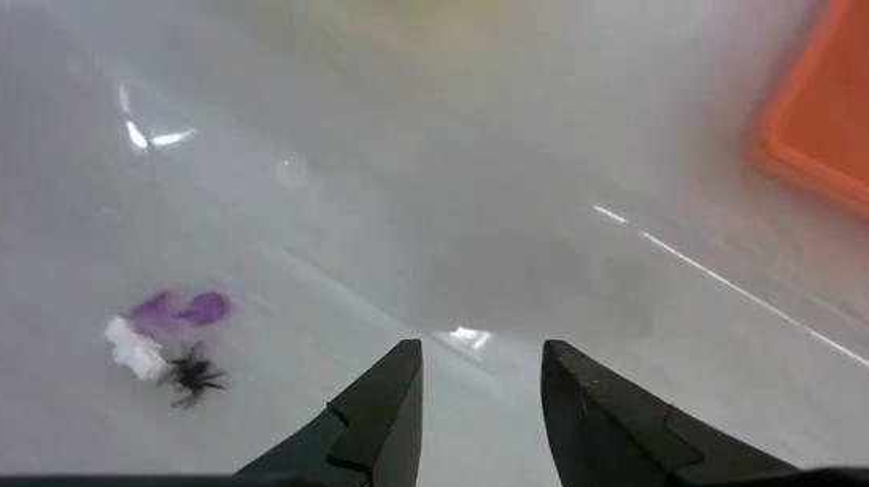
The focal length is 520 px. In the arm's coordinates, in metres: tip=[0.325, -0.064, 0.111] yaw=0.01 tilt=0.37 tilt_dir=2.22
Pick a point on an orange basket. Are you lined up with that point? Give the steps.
Orange basket: pixel (858, 121)
Spot straight below the gripper: (531, 309)
Error right in the picture ~ 0.122 m
Error up in the picture ~ 0.074 m
Picture right, in the arm's axes = (cos(yaw), sin(yaw)) = (cos(0.01), sin(0.01)) = (1.000, 0.010)
Picture up, in the arm's axes = (-sin(yaw), cos(yaw)) = (-0.010, 1.000)
Move = error right * picture right + error up * picture up = 0.122 * (1.000, 0.010) + 0.074 * (-0.010, 1.000) = (0.121, 0.075) m
Goal = tip + move = (0.325, -0.064) + (0.121, 0.075) = (0.446, 0.011) m
Distance to move = sqrt(0.121**2 + 0.075**2) = 0.142 m
Lined up (within 0.02 m)? 0.142 >= 0.02, so no
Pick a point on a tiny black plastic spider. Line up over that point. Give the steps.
Tiny black plastic spider: pixel (191, 373)
Spot straight below the gripper: (531, 309)
Error right in the picture ~ -0.157 m
Error up in the picture ~ -0.033 m
Picture right, in the arm's axes = (cos(yaw), sin(yaw)) = (cos(0.01), sin(0.01)) = (1.000, 0.010)
Picture up, in the arm's axes = (-sin(yaw), cos(yaw)) = (-0.010, 1.000)
Move = error right * picture right + error up * picture up = -0.157 * (1.000, 0.010) + (-0.033) * (-0.010, 1.000) = (-0.157, -0.035) m
Goal = tip + move = (0.325, -0.064) + (-0.157, -0.035) = (0.168, -0.099) m
Distance to move = sqrt((-0.157)**2 + (-0.035)**2) = 0.161 m
Lined up before moving (within 0.02 m)? 0.161 >= 0.02, so no
